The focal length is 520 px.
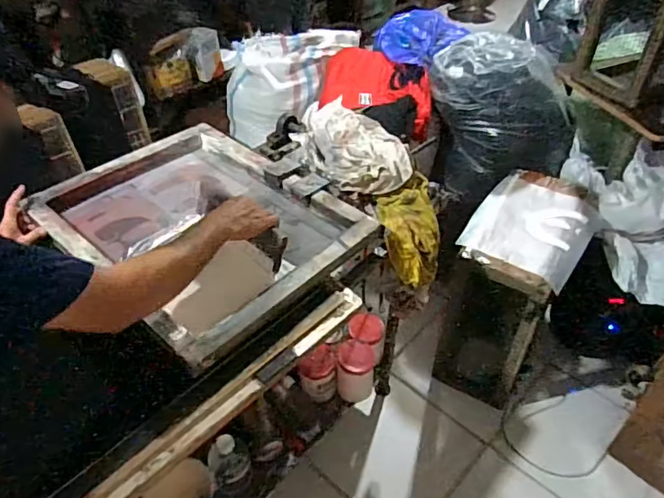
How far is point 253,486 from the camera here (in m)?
1.285

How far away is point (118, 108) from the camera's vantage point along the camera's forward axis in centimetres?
222.3

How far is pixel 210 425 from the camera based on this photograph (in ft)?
2.735

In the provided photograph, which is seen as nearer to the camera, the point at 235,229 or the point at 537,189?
the point at 235,229

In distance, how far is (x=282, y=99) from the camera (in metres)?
2.089

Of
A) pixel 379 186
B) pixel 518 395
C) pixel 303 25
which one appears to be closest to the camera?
pixel 379 186

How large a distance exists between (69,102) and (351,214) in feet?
5.398

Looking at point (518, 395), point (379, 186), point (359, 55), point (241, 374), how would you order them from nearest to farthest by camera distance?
point (241, 374) → point (379, 186) → point (518, 395) → point (359, 55)

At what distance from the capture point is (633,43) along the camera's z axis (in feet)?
6.996

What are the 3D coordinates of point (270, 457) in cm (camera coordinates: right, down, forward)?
(-15.6, 53.0, 132.7)

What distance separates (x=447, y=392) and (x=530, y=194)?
0.667 meters

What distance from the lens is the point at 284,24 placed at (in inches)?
107.02

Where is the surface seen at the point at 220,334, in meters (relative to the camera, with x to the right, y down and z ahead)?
(-0.186, 0.142, 0.875)

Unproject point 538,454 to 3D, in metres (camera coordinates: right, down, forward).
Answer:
(0.610, 0.608, 1.545)

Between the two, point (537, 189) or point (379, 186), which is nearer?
point (379, 186)

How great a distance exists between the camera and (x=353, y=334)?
146.7cm

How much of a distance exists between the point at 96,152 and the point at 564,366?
2055 millimetres

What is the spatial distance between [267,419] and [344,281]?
1.594ft

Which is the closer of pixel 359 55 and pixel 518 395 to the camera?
pixel 518 395

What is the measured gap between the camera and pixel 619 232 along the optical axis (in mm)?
1588

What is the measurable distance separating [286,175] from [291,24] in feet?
6.006

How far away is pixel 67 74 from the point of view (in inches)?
84.19

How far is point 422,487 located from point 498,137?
1.093 metres
